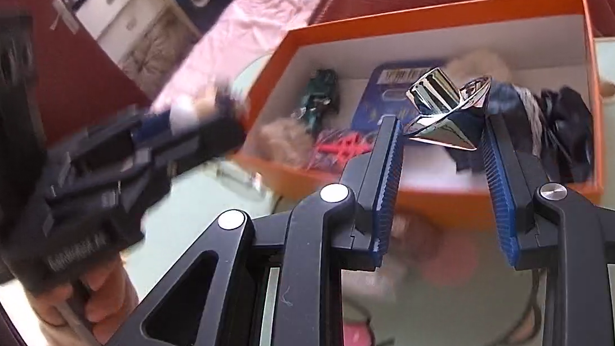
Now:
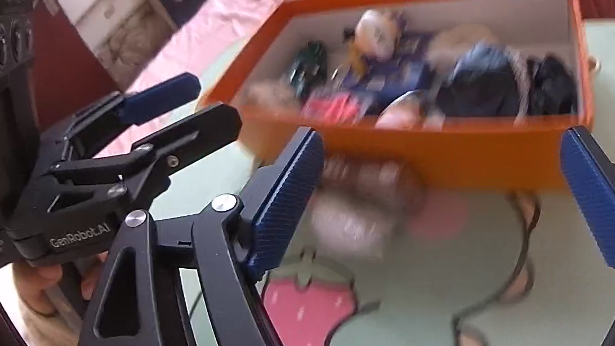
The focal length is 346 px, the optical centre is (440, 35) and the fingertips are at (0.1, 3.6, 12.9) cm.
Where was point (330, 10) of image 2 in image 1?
[338, 40]
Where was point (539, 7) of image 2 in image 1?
[553, 30]
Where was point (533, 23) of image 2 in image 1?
[547, 46]
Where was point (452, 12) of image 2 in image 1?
[462, 37]
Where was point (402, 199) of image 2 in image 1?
[413, 246]
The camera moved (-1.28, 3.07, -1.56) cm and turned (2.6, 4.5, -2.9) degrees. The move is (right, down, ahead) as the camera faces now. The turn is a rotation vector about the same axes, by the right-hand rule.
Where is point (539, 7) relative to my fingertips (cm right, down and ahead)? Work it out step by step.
In image 1: (553, 30)
Lens distortion: small
With the camera's turn undone = (553, 30) rotated by (-2.6, -4.5, 2.9) degrees = (523, 51)
Disparity in y = 51 - 7 = 44 px
Pixels from centre = 51 - 35 = 16 px
Depth = (focal length · move down - pixels from centre · move ahead) / disparity = (346 · 3.07 - 16 · (-1.56)) / 44 = (1062.22 - (-24.96)) / 44 = 1087.18 / 44 = 24.7 cm
Right of the camera ≈ 7.3 cm
Down from the camera ≈ -2.1 cm
From the fingertips = (right, down, depth) - fingertips = (7.3, -2.1, 24.7) - (0.1, 3.6, 12.9) = (7.2, -5.7, 11.8) cm
Between the fingers? no
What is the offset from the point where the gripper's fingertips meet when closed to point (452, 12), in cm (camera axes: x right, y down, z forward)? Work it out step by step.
In image 1: (462, 37)
Lens distortion: small
With the camera's turn undone = (462, 37) rotated by (-2.6, -4.5, 2.9) degrees = (434, 53)
Disparity in y = 53 - 12 = 41 px
Pixels from centre = 53 - 35 = 18 px
Depth = (focal length · move down - pixels from centre · move ahead) / disparity = (346 · 3.07 - 18 · (-1.56)) / 41 = (1062.22 - (-28.08)) / 41 = 1090.3 / 41 = 26.6 cm
Right of the camera = (x - centre x) · depth / focal length = (452 - 440) · 26.6 / 346 = 0.9 cm
Down from the camera = (y - centre y) · depth / focal length = (12 - 35) · 26.6 / 346 = -1.8 cm
From the fingertips = (right, down, depth) - fingertips = (0.9, -1.8, 26.6) - (0.1, 3.6, 12.9) = (0.8, -5.4, 13.7) cm
Between the fingers? no
